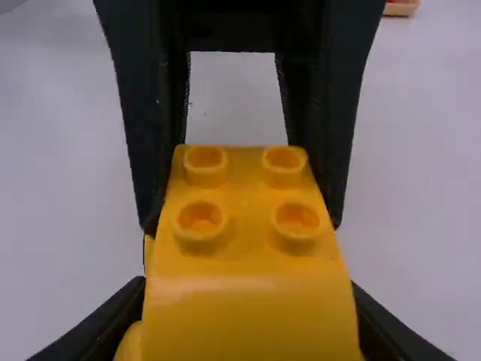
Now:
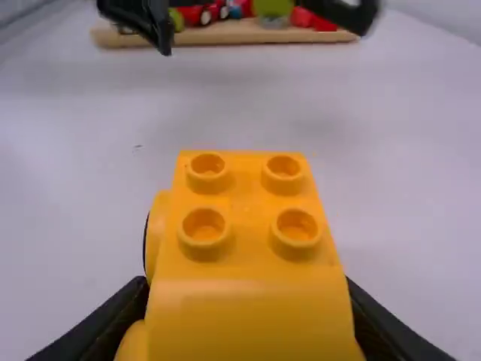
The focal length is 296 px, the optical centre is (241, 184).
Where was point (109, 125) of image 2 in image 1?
hidden
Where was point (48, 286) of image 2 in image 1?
[107, 242]
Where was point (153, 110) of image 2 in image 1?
[206, 71]
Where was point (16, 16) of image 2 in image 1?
out of view
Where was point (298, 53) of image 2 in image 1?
hidden
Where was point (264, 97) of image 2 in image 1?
hidden
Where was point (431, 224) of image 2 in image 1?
out of view
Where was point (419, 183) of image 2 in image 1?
out of view
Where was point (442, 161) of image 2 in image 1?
out of view
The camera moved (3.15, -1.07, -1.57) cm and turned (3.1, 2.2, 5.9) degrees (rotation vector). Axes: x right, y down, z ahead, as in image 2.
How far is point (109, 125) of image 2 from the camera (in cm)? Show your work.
Same point in image 1: hidden, so can't triangulate
Depth ≈ 24.6 cm
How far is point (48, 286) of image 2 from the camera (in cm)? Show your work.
Same point in image 1: (107, 242)
Lens distortion: small
Without the rotation = (107, 242) rotated by (-3.1, -2.2, -5.9) degrees = (99, 275)
Disparity in x = 99 − 48 = 51 px
Pixels from centre = 99 − 241 = -142 px
Depth = (focal length × move right − pixels from centre × move ahead) ÷ disparity = (296 × 3.15 − (-142) × (-1.57)) ÷ 51 = (932.4 − 222.94) ÷ 51 = 709.46 ÷ 51 = 13.9 cm
